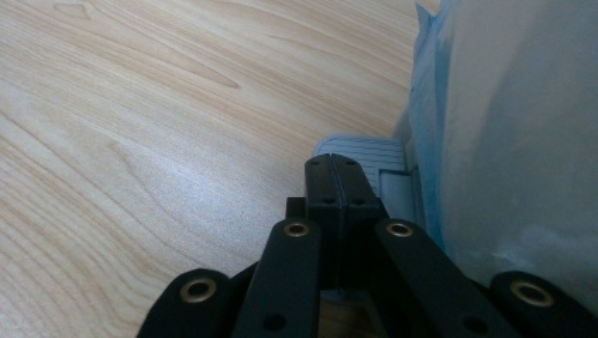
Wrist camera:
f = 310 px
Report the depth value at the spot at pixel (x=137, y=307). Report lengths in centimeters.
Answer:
10 centimeters
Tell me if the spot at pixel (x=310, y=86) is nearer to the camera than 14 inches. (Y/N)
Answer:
Y
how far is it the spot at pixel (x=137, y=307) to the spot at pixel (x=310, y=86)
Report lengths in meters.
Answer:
0.12 meters
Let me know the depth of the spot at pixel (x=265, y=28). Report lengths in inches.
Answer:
7 inches
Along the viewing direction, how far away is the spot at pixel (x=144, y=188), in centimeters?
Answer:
12 centimeters
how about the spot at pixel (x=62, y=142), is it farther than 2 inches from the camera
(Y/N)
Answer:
Y
